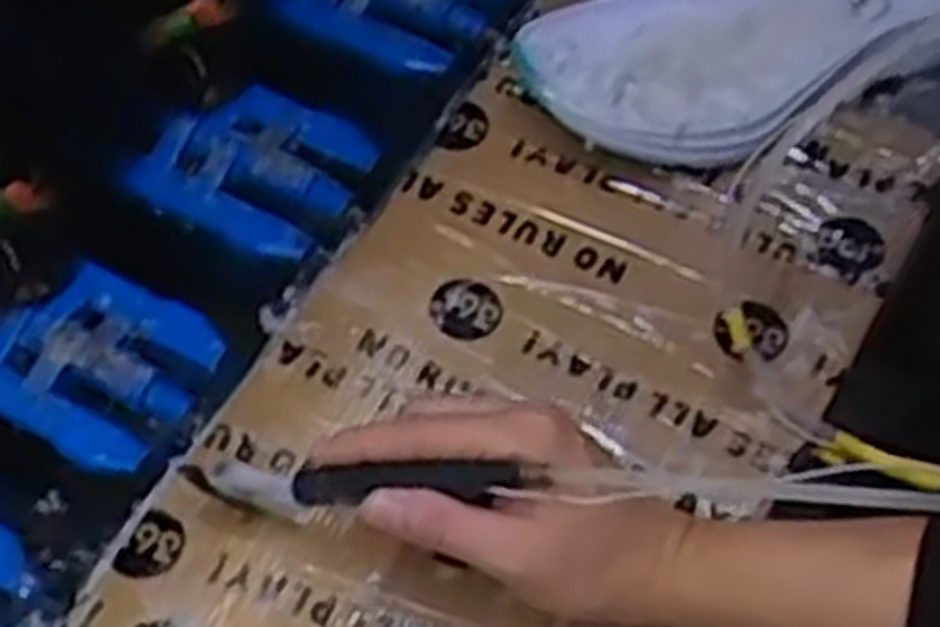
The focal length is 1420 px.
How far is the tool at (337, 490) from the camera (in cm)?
57.8
